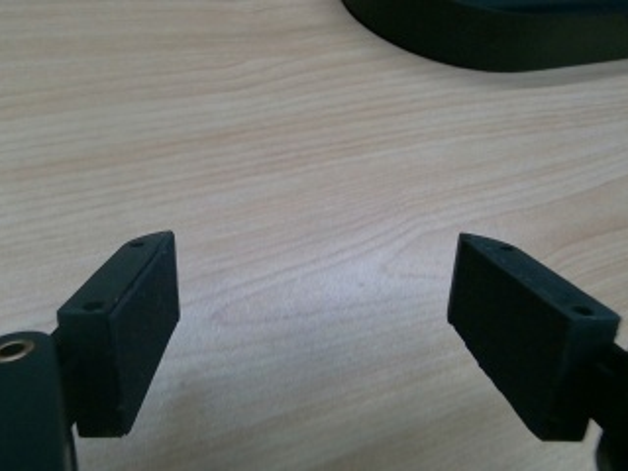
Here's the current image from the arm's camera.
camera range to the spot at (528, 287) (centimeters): 7.9
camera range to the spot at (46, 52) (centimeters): 19.0
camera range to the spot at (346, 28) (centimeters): 24.2
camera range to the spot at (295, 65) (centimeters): 21.4
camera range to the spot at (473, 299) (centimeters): 9.6
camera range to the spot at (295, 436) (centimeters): 11.3
